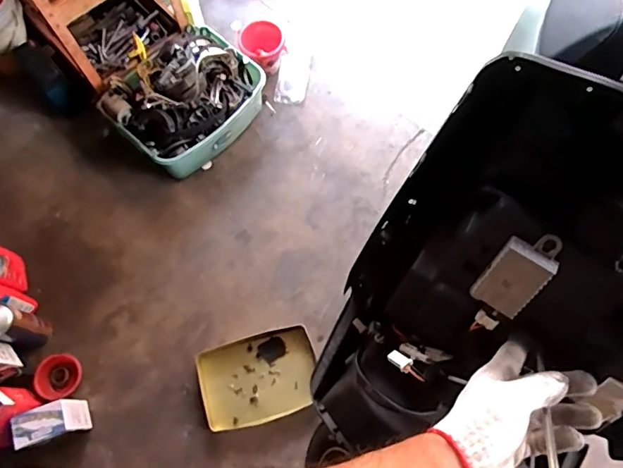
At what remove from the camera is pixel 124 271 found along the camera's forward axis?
4.985 ft

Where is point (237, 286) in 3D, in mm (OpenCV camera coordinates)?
(-217, 154, 1408)

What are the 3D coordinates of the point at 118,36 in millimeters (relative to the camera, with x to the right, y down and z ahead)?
(-652, -666, 1613)

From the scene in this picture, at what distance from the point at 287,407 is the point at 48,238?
963 millimetres

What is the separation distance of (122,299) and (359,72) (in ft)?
3.856

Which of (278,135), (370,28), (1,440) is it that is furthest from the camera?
(370,28)

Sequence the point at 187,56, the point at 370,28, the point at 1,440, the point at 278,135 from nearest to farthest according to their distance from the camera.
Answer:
the point at 1,440, the point at 187,56, the point at 278,135, the point at 370,28

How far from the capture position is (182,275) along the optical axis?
1.573 meters

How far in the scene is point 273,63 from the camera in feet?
5.390

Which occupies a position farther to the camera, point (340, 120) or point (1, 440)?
point (340, 120)

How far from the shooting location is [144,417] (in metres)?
1.301

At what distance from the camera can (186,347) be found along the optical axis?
4.447 ft

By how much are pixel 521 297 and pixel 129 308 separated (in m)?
1.371

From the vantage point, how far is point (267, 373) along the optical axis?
1363 millimetres

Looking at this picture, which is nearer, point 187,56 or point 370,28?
point 187,56

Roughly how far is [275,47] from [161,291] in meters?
0.907

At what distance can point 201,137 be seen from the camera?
146.6 cm

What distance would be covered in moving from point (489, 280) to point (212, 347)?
3.453 feet

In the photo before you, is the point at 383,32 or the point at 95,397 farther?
the point at 383,32

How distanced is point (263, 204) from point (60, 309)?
71.4 cm

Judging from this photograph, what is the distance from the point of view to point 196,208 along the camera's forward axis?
1559 mm

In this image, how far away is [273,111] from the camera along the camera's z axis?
5.593 ft

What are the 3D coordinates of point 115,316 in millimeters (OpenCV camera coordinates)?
(-584, 247, 1430)
